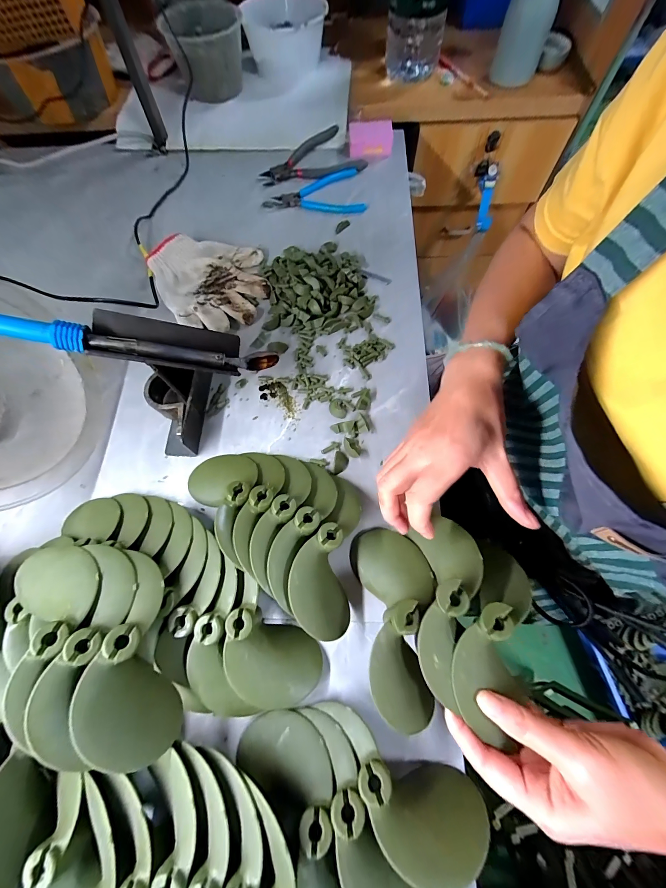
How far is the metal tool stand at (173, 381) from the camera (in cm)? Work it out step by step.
Opposite edges: (91, 323), (240, 352)
Real size across the view ≈ 16.2 cm
Size in pixels = √((240 − 91)² + (352 − 323)²) = 152 px
Focal length ≈ 320 px
Depth = focal length × real size / size in pixels = 320 × 16.2 / 152 = 34.1 cm
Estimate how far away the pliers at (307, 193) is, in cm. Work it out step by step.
Opposite edges: (264, 201), (360, 171)
Real size across the view ≈ 16.5 cm
Size in pixels = √((360 − 264)² + (201 − 171)²) = 101 px
Depth = focal length × real size / size in pixels = 320 × 16.5 / 101 = 52.3 cm
